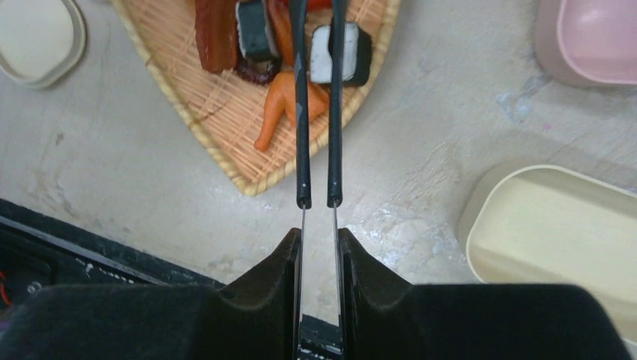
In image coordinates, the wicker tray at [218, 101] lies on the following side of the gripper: left.
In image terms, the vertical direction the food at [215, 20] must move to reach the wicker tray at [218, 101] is down.
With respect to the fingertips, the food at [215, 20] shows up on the left side of the frame.
